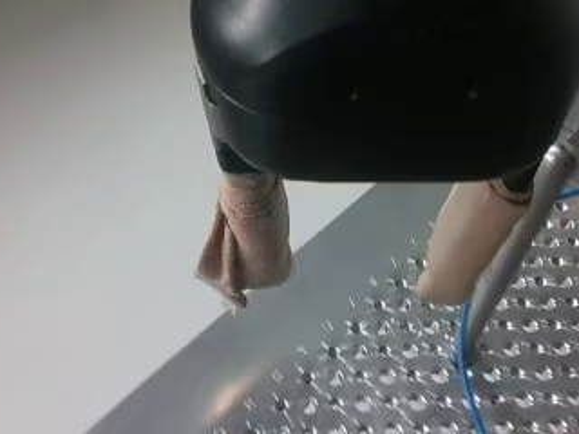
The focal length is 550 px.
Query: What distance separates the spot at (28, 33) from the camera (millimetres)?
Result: 487 mm.
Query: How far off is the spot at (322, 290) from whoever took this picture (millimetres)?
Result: 326 mm.
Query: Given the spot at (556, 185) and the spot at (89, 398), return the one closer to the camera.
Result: The spot at (556, 185).
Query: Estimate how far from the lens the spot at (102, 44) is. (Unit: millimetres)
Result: 476 mm.
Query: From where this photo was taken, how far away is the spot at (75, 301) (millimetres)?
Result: 330 mm.
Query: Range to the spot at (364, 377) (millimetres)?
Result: 292 mm.
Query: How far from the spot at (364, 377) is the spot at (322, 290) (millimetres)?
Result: 58 mm.
